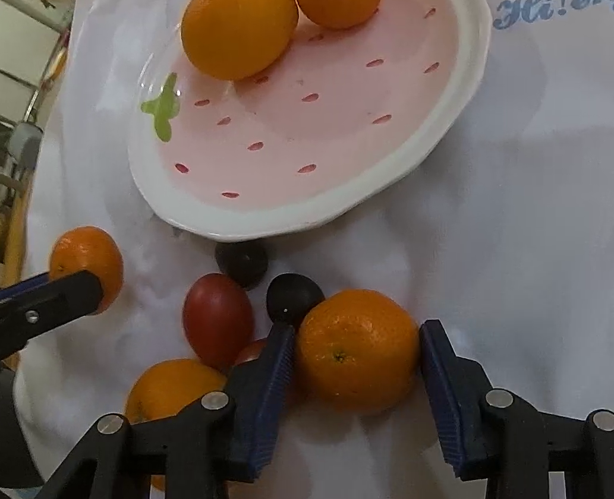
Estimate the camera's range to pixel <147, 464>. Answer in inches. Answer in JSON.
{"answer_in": 2.7}

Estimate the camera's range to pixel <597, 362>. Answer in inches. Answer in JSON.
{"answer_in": 3.4}

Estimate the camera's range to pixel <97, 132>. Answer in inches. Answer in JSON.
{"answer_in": 8.9}

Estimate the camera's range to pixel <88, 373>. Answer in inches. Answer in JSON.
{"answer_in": 7.4}

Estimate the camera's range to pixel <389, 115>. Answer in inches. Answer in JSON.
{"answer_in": 5.9}

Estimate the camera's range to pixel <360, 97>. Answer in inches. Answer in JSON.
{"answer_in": 6.3}

